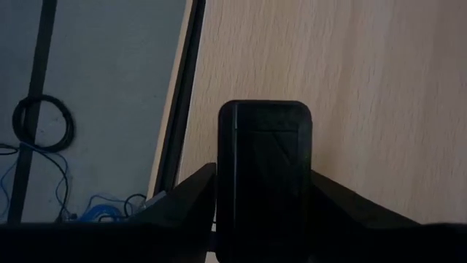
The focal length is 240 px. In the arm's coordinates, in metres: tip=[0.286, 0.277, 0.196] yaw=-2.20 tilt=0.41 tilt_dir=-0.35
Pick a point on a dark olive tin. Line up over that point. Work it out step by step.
Dark olive tin: pixel (266, 168)
Where the gripper would land: (256, 174)
Error right in the image ≈ 0.004 m
Error up in the image ≈ 0.007 m
Image right, in the arm's axes = (cos(yaw), sin(yaw)) = (cos(-2.20), sin(-2.20)) = (-0.589, -0.808)
Image up, in the arm's axes = (-sin(yaw), cos(yaw)) = (0.808, -0.589)
Move = error right · image right + error up · image up = 0.004 · (-0.589, -0.808) + 0.007 · (0.808, -0.589) = (0.003, -0.007) m
New position = tip + move = (0.286, 0.277) + (0.003, -0.007) = (0.289, 0.270) m
Distance to move = √(0.003² + (-0.007)²) = 0.008 m
Already lined up (within 0.02 m)? 0.008 < 0.02, so yes
